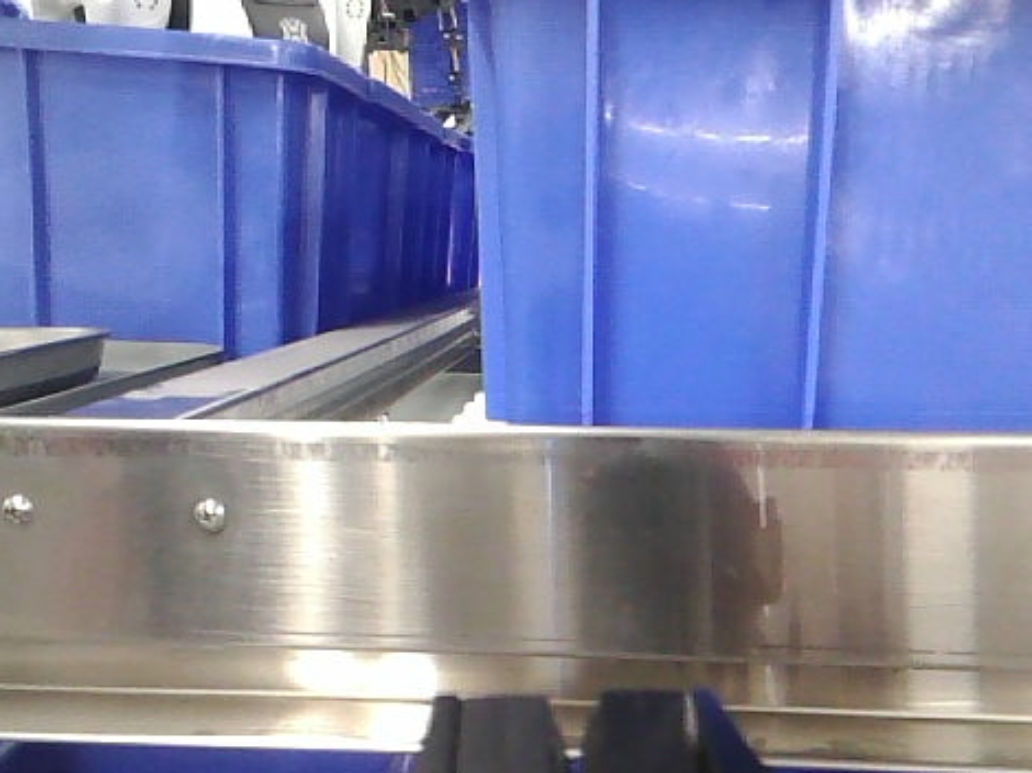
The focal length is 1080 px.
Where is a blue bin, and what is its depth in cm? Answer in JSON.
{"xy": [135, 183], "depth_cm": 54.2}
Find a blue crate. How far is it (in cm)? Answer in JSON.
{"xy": [912, 205], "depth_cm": 30.4}
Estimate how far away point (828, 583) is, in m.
0.31
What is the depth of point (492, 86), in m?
0.31
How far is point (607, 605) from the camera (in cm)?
31.5
